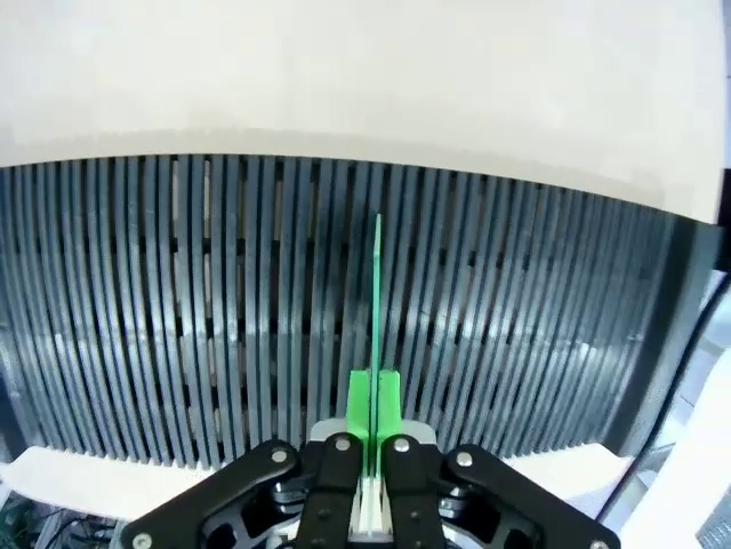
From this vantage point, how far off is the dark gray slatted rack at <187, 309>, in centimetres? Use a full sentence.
Seen from the camera, the dark gray slatted rack at <187, 309> lies at a depth of 18.4 centimeters.

